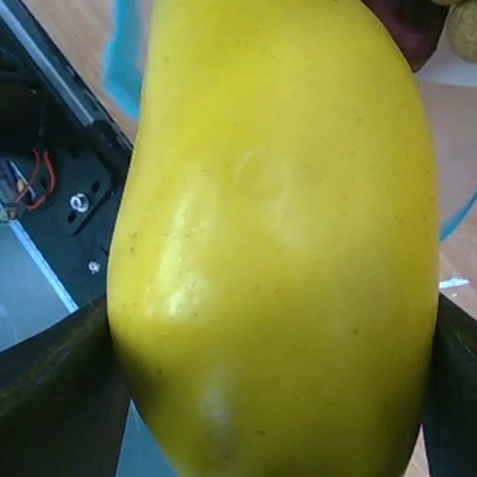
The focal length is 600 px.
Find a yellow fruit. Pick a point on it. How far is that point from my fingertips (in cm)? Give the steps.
Where the fingertips would meet: pixel (277, 301), depth ≈ 14.9 cm
Yellow fruit: pixel (274, 256), depth ≈ 9.9 cm
Forward = object depth - fingertip depth = 9.9 - 14.9 = -5.0 cm
Right of the fingertips ≈ 0.2 cm
Down from the fingertips ≈ -1.4 cm
Straight-line distance = √(forward² + right² + down²) = √((-5.0)² + 0.2² + (-1.4)²) = 5.2 cm
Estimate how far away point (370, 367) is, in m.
0.10
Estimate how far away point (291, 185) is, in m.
0.10
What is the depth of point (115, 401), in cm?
12.1
